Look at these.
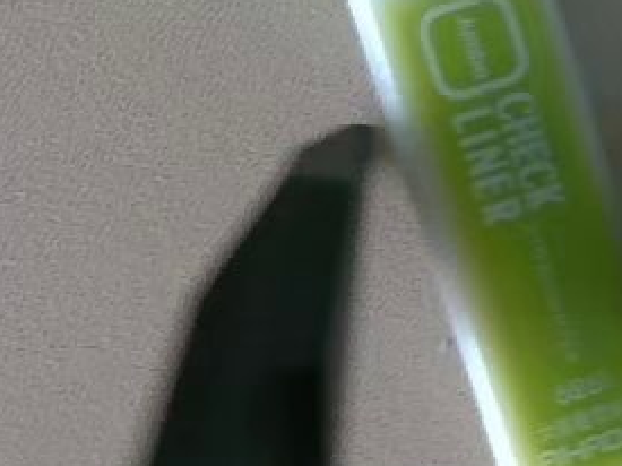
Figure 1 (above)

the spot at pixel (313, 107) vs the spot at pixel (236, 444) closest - the spot at pixel (236, 444)
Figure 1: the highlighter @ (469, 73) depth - 4.0 inches
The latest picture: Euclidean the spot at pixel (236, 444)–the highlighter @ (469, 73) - 2.0 inches
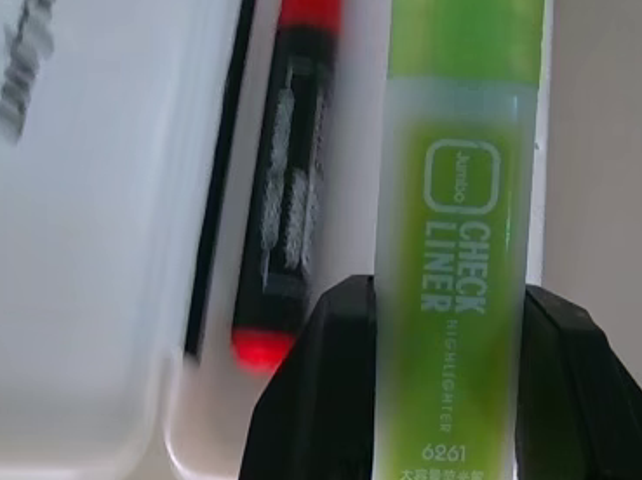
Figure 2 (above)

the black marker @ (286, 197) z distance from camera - 7.1 inches
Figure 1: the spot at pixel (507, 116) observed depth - 4.0 inches
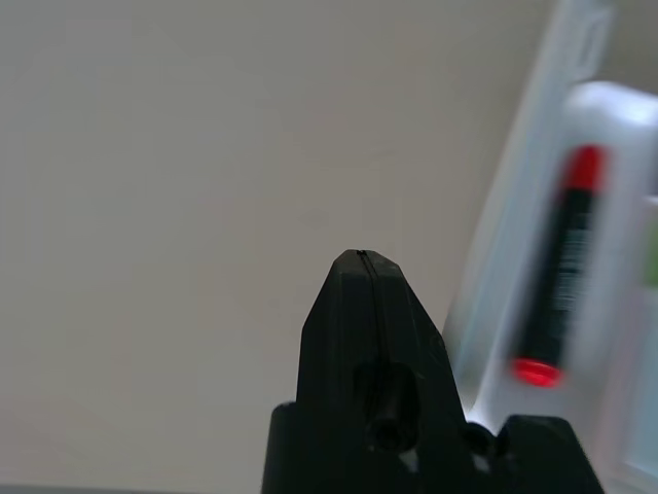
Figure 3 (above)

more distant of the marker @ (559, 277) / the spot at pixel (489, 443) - the marker @ (559, 277)
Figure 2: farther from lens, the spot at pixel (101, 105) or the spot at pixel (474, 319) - the spot at pixel (101, 105)
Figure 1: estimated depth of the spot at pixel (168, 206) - 4.8 inches
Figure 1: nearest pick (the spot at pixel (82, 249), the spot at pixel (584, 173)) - the spot at pixel (584, 173)
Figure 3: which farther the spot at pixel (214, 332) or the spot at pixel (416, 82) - the spot at pixel (416, 82)
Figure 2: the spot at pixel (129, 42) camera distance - 7.2 inches
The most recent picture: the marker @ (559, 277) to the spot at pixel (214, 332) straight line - 5.9 inches
